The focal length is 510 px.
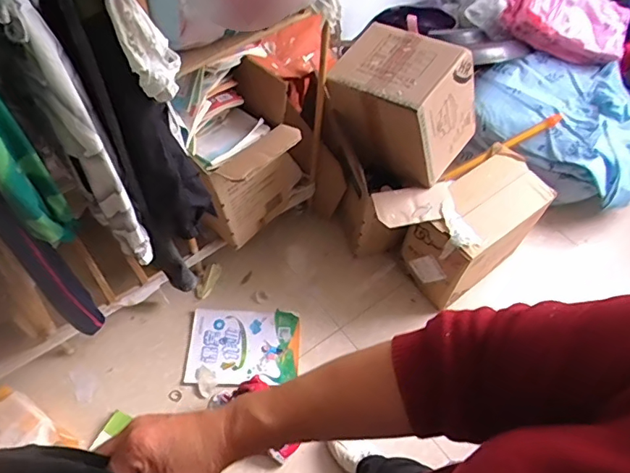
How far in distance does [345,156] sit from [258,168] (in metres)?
0.377

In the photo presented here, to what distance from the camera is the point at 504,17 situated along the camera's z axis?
2.050m

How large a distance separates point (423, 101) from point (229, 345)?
838mm

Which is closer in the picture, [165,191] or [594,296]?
[165,191]

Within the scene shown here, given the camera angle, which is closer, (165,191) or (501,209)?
(165,191)

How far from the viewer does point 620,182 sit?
183.3 cm

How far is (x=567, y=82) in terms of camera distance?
1942mm

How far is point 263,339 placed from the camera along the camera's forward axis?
1451 millimetres

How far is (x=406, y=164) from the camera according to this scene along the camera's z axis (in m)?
1.348

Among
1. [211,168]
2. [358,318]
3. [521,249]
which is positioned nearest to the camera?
[211,168]

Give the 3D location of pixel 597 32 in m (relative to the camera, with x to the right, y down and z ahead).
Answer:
(1.174, -0.847, 2.110)

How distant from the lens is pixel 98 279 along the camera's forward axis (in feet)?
4.587

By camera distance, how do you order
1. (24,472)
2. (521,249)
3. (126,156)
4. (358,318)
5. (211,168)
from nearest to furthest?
(24,472), (126,156), (211,168), (358,318), (521,249)

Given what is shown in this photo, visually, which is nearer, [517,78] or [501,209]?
[501,209]

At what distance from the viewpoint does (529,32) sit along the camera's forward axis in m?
2.052

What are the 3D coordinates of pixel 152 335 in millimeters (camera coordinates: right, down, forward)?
(-465, 282, 1453)

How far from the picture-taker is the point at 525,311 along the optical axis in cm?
34.0

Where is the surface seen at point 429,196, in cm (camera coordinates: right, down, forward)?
(30.9, -10.7, 136.4)

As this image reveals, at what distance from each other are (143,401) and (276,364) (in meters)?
0.366

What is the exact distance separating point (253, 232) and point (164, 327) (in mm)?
377

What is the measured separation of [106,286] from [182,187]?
662 millimetres

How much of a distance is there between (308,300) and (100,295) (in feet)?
1.933

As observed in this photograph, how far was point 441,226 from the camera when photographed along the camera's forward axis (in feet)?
4.431
